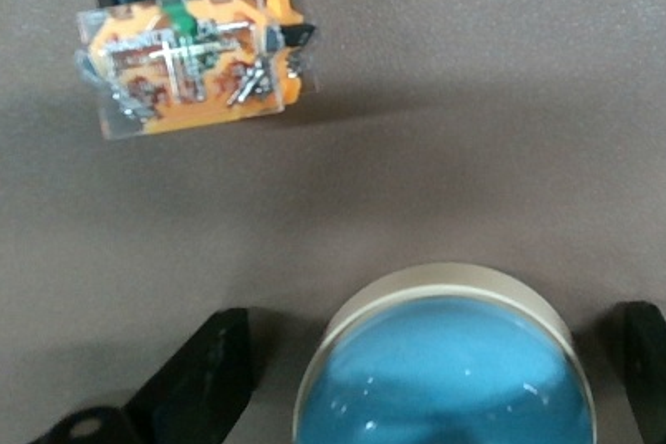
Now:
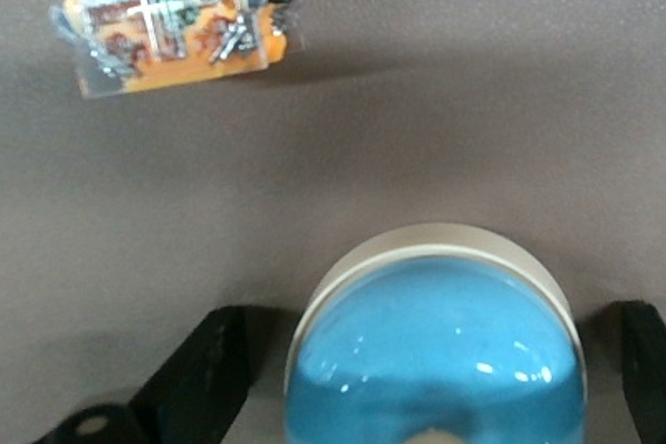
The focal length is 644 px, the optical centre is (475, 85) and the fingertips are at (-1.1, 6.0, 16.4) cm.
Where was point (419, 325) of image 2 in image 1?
[429, 366]
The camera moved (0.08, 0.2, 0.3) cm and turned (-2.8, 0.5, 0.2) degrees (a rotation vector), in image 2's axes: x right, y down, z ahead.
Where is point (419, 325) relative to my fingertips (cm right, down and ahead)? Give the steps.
Match in image 1: (429, 366)
Lens distortion: small
Without the rotation = (429, 366) rotated by (2.8, -0.5, -0.2) degrees = (425, 330)
Parallax in x = 425 - 419 = 6 px, too small to triangulate
Depth by eye ≈ 11.3 cm
Right of the camera = (x - centre x) * depth / focal length = (419 - 475) * 11.3 / 644 = -1.0 cm
Down from the camera = (y - centre y) * depth / focal length = (325 - 85) * 11.3 / 644 = 4.2 cm
From the fingertips = (right, down, depth) - fingertips = (-1.0, 4.2, 11.3) - (-1.1, 6.0, 16.4) = (0.1, -1.8, -5.1) cm
Between the fingers? no
